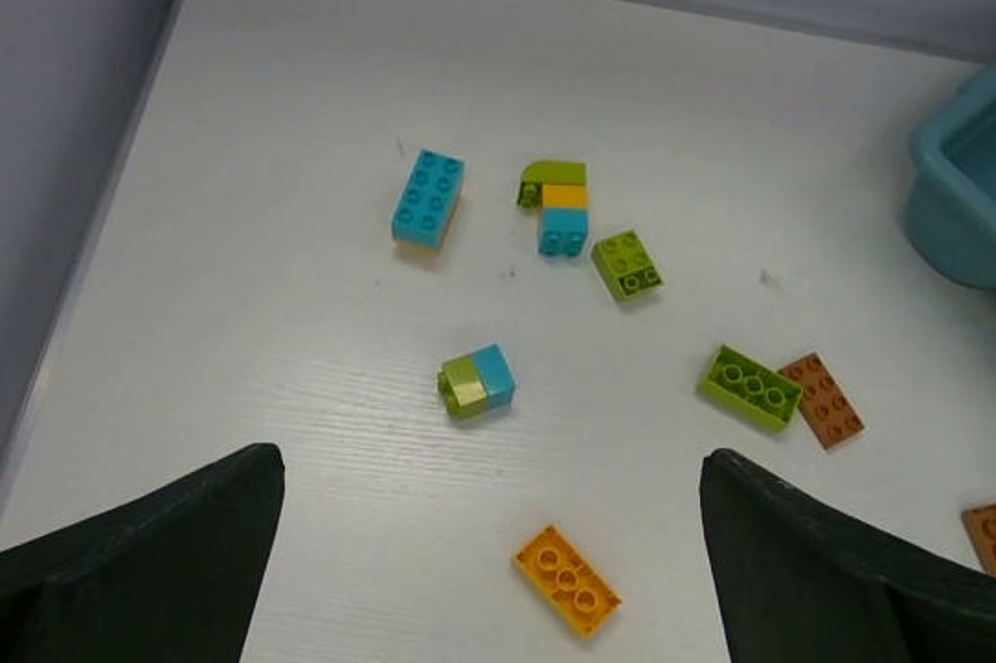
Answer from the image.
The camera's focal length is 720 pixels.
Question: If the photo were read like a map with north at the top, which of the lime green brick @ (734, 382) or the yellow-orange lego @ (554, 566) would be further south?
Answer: the yellow-orange lego

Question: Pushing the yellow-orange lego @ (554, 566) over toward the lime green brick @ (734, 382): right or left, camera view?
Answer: right

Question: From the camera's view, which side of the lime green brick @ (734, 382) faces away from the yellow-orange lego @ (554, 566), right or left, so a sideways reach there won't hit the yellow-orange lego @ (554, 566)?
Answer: right

